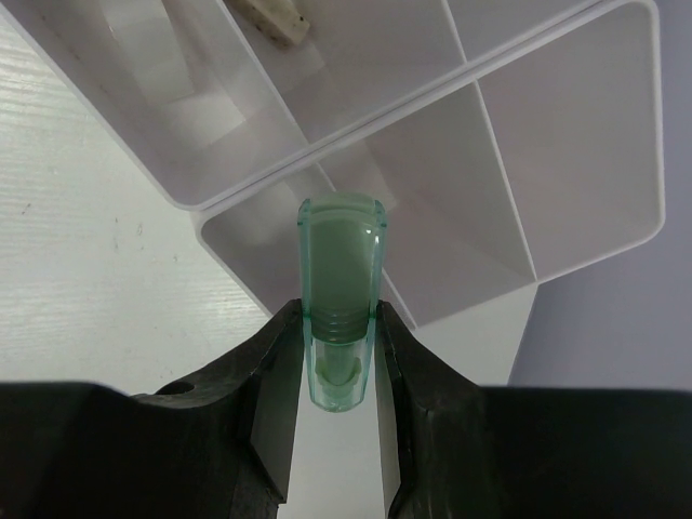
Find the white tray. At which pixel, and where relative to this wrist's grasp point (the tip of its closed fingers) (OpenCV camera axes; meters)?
[648,120], offset (0.103, -0.064, -0.009)

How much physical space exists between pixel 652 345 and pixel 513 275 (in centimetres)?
21.6

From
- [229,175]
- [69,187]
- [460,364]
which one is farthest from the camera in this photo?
[460,364]

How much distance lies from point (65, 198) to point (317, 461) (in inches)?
9.88

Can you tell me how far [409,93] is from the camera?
0.13 metres

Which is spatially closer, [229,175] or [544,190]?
[229,175]

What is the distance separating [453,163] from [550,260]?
0.06 m

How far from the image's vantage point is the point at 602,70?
0.14 meters

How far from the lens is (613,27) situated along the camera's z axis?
12.9cm

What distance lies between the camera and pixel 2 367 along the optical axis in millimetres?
205

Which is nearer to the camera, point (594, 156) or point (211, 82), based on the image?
point (594, 156)

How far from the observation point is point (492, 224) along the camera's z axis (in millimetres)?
175

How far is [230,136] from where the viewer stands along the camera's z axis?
8.10 inches

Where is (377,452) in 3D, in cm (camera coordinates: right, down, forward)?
(1.9, 16.5, 35.5)

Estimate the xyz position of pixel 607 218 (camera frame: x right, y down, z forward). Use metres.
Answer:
(0.106, -0.016, 0.177)

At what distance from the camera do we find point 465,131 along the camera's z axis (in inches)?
5.79

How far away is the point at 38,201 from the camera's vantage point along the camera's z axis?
18.7 cm

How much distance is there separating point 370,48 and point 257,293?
0.357 feet
